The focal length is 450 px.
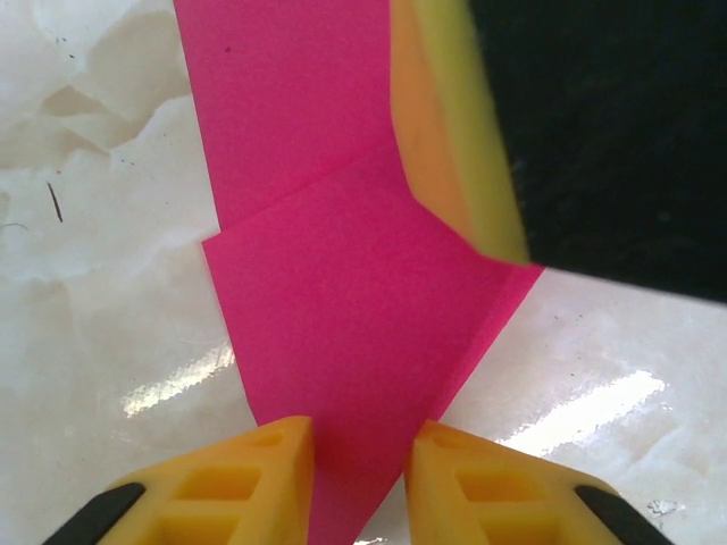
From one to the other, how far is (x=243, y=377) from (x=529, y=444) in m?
0.071

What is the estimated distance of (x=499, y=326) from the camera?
0.107 metres

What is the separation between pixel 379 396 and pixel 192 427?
47 millimetres

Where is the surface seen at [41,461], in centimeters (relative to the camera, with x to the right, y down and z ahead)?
(-7.7, 4.5, 10.8)

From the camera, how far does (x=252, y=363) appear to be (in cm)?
10.7

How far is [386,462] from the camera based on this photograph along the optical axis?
9.7cm

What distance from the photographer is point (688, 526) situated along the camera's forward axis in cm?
10.8

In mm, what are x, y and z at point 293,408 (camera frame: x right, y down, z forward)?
(-15, 31, 104)

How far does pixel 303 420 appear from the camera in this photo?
0.087m

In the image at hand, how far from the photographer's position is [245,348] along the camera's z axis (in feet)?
0.353

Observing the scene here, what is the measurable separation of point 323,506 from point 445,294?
0.056 meters

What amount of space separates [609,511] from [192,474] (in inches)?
2.32

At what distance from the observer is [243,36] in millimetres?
109

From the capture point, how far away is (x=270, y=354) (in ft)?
0.347

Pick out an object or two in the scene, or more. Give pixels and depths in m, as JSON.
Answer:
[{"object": "sheet", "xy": [341, 284], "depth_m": 0.101}]
